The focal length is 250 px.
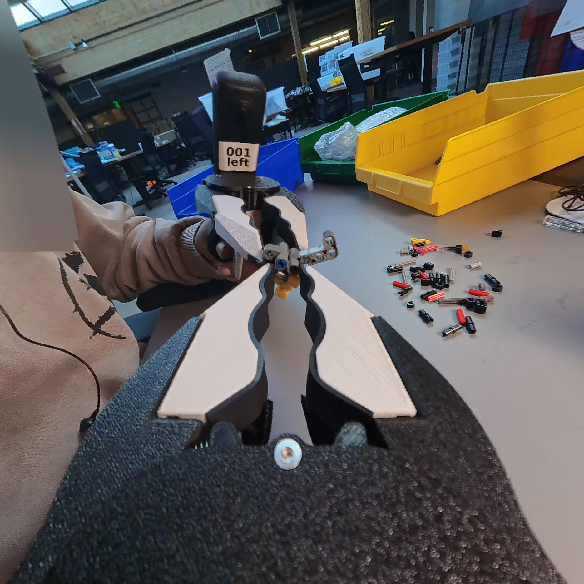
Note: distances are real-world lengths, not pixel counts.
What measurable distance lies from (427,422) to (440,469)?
0.010 m

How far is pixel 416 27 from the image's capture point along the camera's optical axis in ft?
15.503

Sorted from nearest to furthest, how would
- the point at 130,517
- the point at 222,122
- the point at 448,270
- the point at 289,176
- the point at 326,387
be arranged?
the point at 130,517
the point at 326,387
the point at 222,122
the point at 448,270
the point at 289,176

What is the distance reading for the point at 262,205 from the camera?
0.809 feet

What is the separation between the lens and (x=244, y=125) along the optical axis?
230 millimetres

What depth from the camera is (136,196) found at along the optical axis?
4.590 m

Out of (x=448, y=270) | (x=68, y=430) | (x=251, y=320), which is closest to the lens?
(x=251, y=320)

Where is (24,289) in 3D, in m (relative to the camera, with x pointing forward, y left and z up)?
(0.200, 0.213, 0.002)

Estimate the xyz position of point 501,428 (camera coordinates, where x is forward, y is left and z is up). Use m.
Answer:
(0.156, -0.129, -0.084)

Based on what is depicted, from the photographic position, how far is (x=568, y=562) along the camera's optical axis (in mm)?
112

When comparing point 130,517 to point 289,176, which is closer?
point 130,517

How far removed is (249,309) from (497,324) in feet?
0.716

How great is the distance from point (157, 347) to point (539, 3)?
571.1 cm

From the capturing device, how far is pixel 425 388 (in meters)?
0.069

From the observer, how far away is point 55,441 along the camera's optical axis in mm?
173

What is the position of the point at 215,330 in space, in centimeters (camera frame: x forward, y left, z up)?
(8.8, 2.7, -1.3)

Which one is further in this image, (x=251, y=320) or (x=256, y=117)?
(x=256, y=117)

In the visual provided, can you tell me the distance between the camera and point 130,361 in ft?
0.836

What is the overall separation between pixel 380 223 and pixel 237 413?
0.387 metres

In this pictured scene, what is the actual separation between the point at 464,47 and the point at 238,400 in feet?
21.241

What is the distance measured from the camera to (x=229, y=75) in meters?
0.203

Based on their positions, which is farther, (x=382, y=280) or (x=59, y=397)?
(x=382, y=280)
